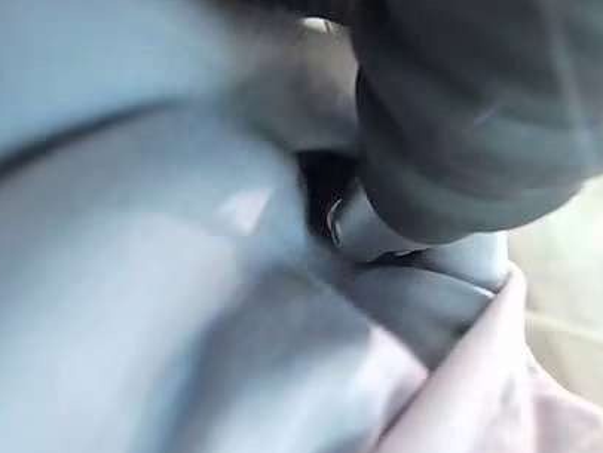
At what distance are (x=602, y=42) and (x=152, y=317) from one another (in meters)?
0.079

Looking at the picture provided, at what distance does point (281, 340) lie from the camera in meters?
0.083

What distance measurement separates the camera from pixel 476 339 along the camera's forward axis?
0.309ft

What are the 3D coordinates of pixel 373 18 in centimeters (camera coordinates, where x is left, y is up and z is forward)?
(-1.2, 3.4, 7.6)

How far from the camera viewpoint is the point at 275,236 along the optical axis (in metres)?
0.094

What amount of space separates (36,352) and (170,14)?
0.064 m

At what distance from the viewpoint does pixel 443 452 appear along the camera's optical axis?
0.079m

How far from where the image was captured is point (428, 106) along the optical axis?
7.7 cm

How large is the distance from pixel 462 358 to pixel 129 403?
0.201ft

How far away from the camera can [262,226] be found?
9.3cm

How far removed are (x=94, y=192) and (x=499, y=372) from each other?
0.273 ft

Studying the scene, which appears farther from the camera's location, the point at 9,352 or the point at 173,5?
the point at 173,5

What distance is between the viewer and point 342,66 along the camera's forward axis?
11.0 cm

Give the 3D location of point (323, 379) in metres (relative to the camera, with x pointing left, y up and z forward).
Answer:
(-0.004, -0.026, 0.079)

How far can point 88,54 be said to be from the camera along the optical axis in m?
0.087

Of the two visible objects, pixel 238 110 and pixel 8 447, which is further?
pixel 238 110

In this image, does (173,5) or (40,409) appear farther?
(173,5)
